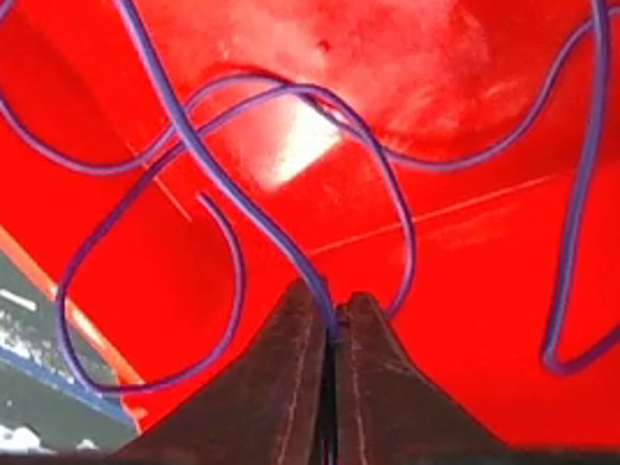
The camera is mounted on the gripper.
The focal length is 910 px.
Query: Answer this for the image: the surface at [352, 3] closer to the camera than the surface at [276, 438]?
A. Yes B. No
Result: B
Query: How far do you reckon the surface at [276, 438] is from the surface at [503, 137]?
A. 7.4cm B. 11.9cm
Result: B
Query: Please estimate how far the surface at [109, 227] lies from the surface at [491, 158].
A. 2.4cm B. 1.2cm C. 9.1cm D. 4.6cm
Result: C
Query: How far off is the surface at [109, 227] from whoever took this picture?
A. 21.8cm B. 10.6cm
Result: A
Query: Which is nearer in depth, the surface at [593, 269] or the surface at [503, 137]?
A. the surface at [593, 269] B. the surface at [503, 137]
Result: A
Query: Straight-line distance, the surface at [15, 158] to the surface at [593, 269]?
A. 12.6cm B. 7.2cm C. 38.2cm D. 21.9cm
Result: A
